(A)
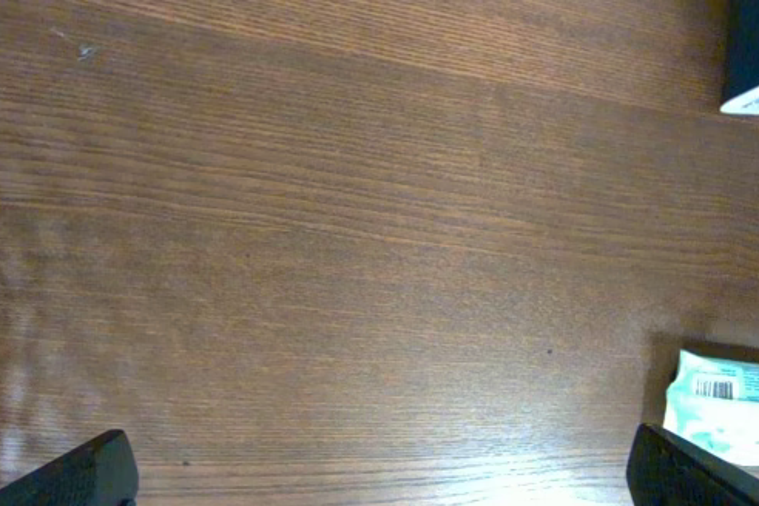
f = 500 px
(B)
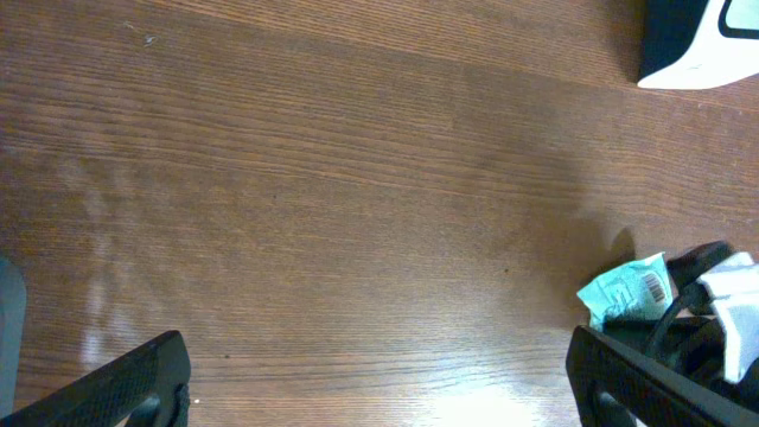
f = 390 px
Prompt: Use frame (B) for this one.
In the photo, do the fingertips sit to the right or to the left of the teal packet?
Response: left

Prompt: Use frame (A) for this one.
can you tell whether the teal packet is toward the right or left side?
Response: right

